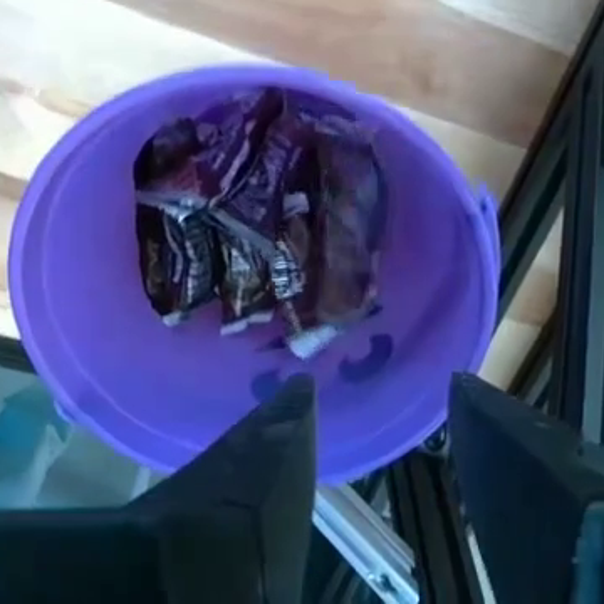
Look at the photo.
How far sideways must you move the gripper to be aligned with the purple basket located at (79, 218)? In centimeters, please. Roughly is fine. It's 9cm to the left.
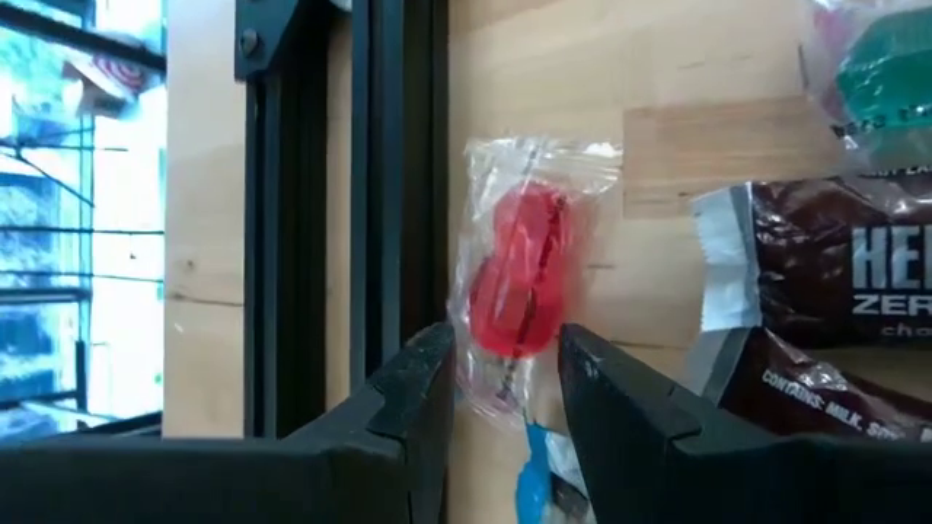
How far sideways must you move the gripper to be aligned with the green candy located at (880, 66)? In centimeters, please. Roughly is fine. It's 6cm to the right.
